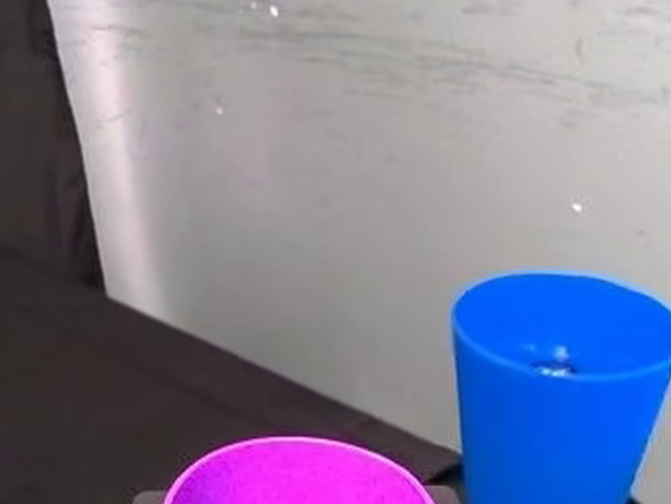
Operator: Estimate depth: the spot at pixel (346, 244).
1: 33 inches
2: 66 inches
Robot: 1
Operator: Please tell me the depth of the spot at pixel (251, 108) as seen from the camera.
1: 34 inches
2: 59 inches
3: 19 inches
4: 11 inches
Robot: 1
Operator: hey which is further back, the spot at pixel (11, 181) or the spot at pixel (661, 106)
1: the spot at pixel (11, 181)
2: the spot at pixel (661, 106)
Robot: 1
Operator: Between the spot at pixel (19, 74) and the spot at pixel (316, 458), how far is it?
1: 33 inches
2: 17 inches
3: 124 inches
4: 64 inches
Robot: 1
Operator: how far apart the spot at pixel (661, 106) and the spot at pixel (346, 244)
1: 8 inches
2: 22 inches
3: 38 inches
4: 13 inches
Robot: 4
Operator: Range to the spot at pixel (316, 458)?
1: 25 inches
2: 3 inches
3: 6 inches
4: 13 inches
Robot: 3
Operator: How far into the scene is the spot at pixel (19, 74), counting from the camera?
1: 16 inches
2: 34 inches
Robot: 2
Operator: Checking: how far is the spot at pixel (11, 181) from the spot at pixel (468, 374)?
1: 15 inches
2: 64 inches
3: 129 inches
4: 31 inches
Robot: 4
